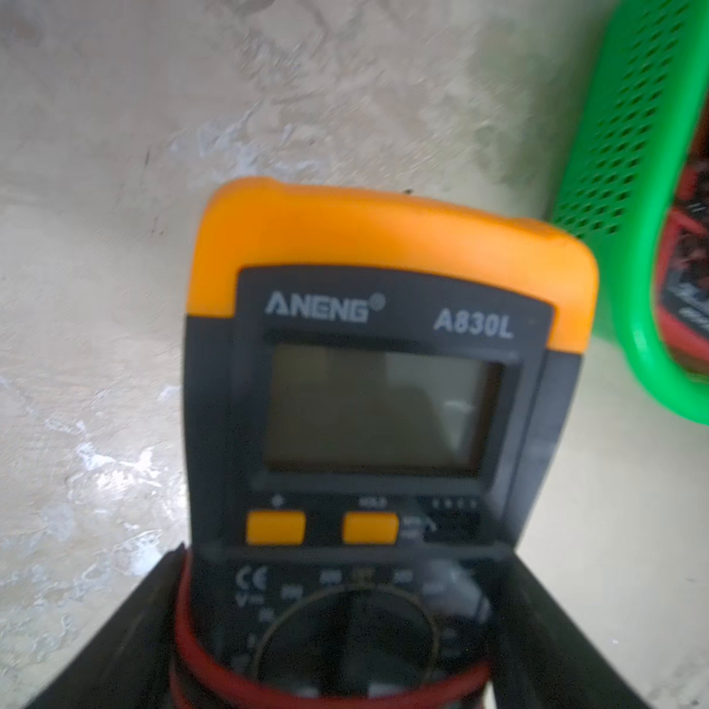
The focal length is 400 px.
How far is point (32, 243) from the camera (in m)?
0.18
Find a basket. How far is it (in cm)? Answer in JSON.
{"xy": [666, 38], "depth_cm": 17.6}
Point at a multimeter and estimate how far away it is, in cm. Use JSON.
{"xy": [390, 321], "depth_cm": 6.1}
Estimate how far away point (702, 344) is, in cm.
18.6
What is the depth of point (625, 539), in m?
0.30
